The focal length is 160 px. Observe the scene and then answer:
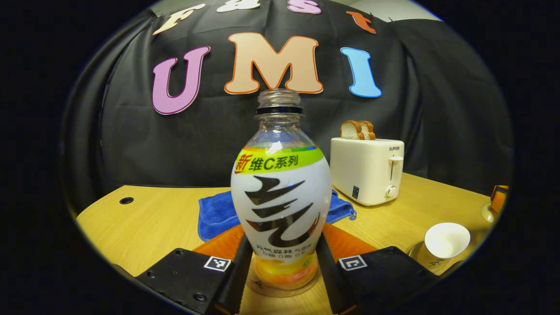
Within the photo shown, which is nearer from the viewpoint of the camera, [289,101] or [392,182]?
[289,101]

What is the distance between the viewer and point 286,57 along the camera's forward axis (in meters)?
0.439

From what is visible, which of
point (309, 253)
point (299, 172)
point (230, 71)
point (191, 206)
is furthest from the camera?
point (230, 71)

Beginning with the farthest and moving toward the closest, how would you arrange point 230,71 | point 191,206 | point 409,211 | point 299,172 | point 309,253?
point 230,71 > point 191,206 > point 409,211 > point 309,253 > point 299,172

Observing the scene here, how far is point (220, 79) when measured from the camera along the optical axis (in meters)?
0.424

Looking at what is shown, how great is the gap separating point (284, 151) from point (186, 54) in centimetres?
64.4

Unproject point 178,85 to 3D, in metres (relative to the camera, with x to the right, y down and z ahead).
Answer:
(-0.368, -0.287, 0.405)

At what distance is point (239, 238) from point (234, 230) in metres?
0.014

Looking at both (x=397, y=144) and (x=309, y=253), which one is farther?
(x=397, y=144)

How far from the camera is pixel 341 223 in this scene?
0.790 ft

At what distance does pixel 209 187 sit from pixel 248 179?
44.8 centimetres

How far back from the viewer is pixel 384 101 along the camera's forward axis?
550 millimetres

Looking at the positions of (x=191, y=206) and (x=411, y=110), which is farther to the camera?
(x=411, y=110)

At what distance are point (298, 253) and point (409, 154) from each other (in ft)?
2.639

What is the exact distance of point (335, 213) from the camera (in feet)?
0.867

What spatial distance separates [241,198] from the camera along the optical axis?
78mm

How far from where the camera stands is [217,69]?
41.5cm

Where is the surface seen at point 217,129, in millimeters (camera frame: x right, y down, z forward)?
(-199, -100, 458)

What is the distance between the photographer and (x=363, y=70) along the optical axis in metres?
0.508

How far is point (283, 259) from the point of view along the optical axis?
0.089 meters

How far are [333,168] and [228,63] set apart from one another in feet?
1.690

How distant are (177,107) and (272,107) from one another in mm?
511

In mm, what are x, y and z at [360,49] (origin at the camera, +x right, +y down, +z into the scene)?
(381, -588, 488)
